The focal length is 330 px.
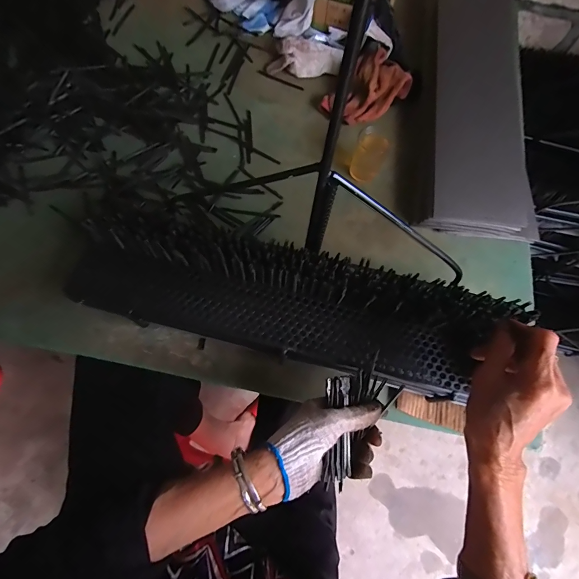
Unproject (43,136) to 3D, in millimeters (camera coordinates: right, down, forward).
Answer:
(-461, -288, 614)

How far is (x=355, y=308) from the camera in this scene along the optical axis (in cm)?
43.9

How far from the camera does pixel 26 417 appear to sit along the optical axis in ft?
3.252

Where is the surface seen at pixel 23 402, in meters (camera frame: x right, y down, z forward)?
(-0.817, 0.347, 1.005)

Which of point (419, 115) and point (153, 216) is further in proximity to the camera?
point (419, 115)

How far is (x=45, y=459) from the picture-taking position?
93.8 centimetres

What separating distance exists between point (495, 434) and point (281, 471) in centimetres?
19.8

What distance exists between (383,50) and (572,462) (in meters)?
1.286

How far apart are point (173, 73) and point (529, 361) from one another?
781 millimetres

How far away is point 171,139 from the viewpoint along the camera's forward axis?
624 mm

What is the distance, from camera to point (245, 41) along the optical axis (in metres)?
0.712

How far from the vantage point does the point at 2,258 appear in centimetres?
54.0

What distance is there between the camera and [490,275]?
1.783 feet

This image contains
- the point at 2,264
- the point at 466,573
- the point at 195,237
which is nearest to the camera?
the point at 466,573

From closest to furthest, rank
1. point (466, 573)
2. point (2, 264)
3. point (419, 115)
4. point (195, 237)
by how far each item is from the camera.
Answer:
1. point (466, 573)
2. point (195, 237)
3. point (2, 264)
4. point (419, 115)

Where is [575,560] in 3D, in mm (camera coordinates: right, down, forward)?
(827, 785, 946)

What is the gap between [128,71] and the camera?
66.6 centimetres

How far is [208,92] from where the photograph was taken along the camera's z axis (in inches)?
26.18

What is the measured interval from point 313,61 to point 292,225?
1.261 feet

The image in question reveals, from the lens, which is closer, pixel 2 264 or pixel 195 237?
pixel 195 237

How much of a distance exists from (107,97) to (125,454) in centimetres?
69.0

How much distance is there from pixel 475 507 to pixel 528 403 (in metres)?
0.114

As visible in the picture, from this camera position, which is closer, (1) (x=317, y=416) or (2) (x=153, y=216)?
(1) (x=317, y=416)
